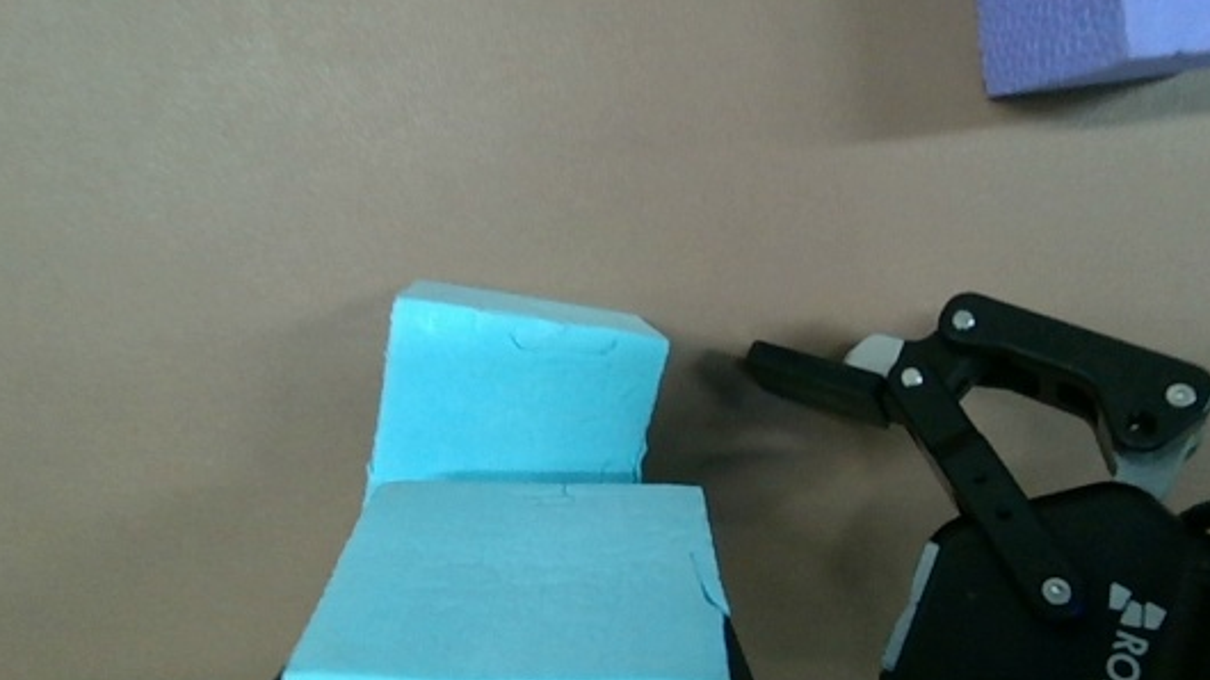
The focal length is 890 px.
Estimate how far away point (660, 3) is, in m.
0.242
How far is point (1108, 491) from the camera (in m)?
0.166
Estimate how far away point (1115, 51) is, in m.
0.197
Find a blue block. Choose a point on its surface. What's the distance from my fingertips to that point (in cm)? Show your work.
Where the fingertips would meet: pixel (526, 647), depth ≈ 16.4 cm
Blue block: pixel (507, 678), depth ≈ 11.0 cm
Ahead = object depth - fingertip depth = 11.0 - 16.4 = -5.4 cm
Right of the fingertips ≈ 0.1 cm
Down from the fingertips ≈ -1.7 cm
Total distance = √(ahead² + right² + down²) = √((-5.4)² + 0.1² + (-1.7)²) = 5.7 cm
